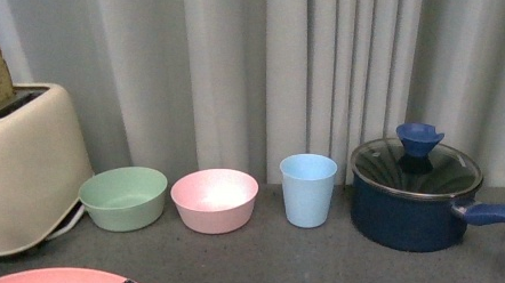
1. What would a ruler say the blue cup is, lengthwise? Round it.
4 inches end to end.
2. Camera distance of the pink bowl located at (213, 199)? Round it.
26 inches or so.
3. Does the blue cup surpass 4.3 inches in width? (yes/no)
no
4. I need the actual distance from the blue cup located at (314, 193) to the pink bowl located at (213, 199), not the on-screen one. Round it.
I'd say 6 inches.
